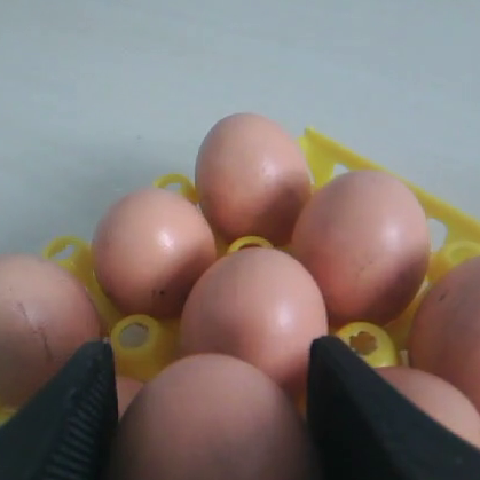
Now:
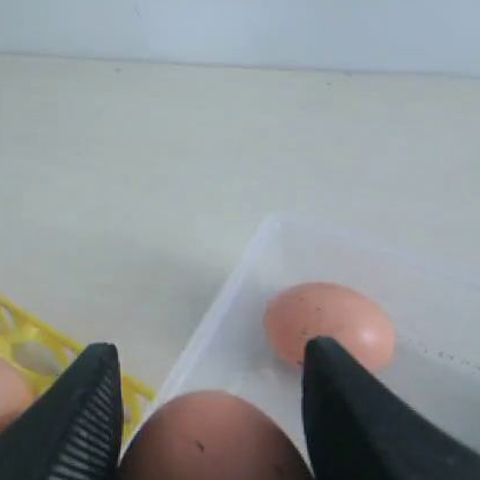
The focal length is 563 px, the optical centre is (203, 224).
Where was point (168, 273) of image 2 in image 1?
out of view
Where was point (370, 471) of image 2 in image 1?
on the gripper
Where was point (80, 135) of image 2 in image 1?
[459, 63]
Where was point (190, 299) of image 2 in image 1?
out of view
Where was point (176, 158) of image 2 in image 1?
out of view
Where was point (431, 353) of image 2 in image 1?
out of view
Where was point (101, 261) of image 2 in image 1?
out of view
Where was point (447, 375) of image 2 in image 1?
out of view
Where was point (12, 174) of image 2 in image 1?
[370, 90]
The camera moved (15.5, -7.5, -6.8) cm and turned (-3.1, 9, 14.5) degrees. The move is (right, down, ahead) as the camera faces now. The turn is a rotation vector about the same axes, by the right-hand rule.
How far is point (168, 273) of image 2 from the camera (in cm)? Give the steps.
Same point in image 1: out of view, so can't triangulate
Depth by eye: about 33.0 cm
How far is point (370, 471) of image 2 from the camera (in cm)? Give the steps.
Same point in image 1: it moves with the camera, so can't triangulate
Depth by eye: about 7.3 cm
